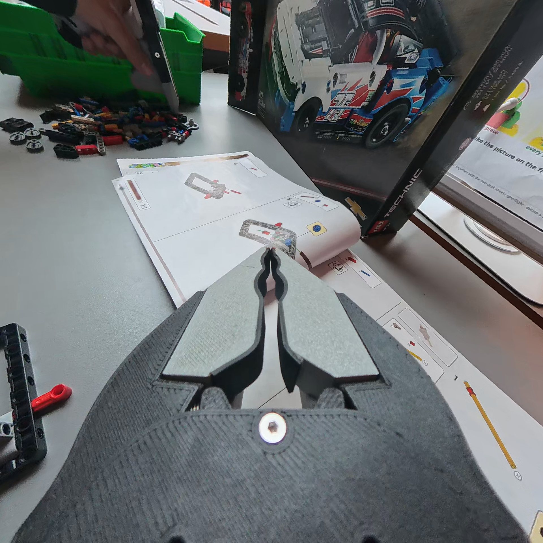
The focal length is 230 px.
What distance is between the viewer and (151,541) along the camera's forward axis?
3.6 cm

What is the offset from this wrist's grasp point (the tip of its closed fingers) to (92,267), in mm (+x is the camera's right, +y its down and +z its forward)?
(-153, 11, 42)

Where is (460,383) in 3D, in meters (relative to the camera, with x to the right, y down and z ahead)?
(0.153, 0.091, 0.185)

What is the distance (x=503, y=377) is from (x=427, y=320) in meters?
0.071

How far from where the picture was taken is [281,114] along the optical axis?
39.5cm

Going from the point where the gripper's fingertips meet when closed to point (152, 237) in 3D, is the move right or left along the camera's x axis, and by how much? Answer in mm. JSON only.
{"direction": "left", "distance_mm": 117}

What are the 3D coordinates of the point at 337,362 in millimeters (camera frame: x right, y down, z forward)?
(20, 27, 68)

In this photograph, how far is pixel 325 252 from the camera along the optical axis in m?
0.222

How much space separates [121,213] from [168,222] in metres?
0.050

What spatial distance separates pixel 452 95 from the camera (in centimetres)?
17.5

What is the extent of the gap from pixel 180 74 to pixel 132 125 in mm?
154

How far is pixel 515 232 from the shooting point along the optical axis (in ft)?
0.748

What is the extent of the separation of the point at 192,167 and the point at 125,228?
0.138 meters

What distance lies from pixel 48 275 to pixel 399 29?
36.5 centimetres

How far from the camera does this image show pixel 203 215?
0.252 meters

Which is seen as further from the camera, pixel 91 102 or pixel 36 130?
pixel 91 102

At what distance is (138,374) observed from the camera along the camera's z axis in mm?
64

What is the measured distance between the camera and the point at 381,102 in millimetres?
230

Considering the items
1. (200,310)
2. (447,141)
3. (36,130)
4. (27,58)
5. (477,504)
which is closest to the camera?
(477,504)

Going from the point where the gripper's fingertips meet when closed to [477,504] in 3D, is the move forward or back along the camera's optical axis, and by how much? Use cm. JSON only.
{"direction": "back", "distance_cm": 11.0}

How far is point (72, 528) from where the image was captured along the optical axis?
0.037 m

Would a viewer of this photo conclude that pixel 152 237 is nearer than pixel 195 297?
No

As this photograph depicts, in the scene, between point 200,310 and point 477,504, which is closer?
point 477,504

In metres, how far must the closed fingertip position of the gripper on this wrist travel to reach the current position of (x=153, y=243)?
0.132

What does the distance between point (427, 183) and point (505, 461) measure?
24.1cm

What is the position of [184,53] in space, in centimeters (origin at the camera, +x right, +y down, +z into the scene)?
(-14.9, -37.2, 38.9)

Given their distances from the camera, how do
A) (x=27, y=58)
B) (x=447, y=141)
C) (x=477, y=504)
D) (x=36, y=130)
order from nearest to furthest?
1. (x=477, y=504)
2. (x=447, y=141)
3. (x=36, y=130)
4. (x=27, y=58)
